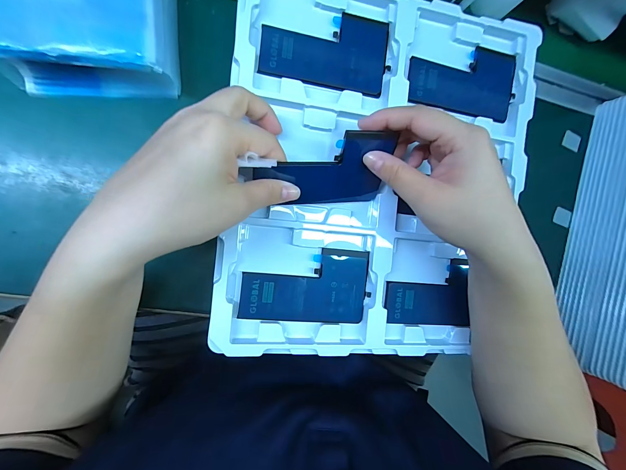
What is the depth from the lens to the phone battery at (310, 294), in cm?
24.8
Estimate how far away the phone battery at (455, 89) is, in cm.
27.4
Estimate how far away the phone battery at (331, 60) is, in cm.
24.6
